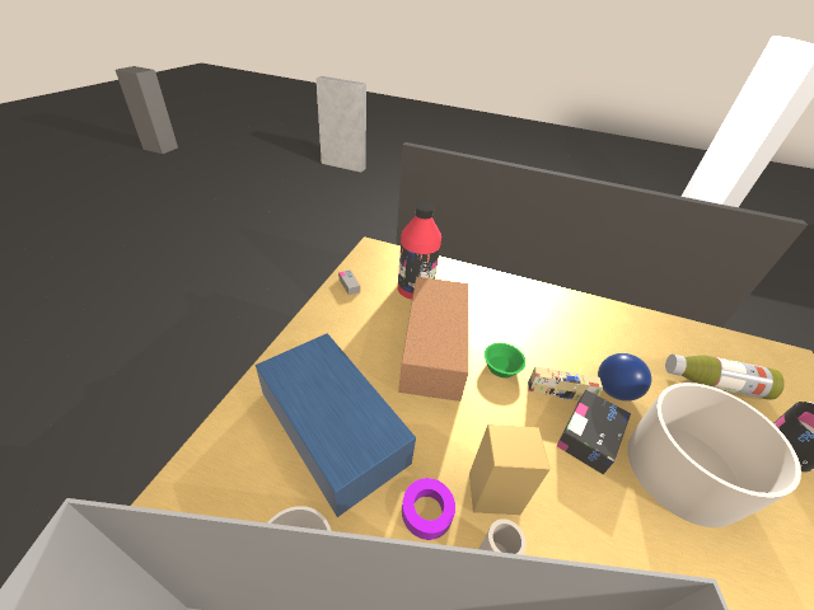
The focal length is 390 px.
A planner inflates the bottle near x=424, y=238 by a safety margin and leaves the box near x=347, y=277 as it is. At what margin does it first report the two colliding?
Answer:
About 0.067 metres.
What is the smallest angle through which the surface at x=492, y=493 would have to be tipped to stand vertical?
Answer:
About 0°.
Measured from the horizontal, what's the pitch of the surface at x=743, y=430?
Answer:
About 88°.
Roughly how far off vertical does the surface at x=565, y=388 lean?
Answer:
About 1°.
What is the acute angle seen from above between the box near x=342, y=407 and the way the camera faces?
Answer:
About 42°.
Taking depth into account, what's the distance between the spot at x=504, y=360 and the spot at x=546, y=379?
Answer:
About 0.078 metres.
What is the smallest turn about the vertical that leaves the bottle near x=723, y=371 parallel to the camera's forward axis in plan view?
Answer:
About 81°.
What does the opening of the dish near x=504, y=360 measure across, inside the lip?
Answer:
About 0.056 metres.
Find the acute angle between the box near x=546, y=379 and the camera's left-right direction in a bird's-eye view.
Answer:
About 9°.
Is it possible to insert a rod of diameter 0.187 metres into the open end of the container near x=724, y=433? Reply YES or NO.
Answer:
NO.
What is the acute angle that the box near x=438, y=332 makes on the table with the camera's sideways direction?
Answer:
About 83°.
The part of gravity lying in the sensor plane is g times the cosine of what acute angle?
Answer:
About 41°.
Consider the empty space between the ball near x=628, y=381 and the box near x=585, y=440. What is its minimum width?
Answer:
About 0.024 metres.
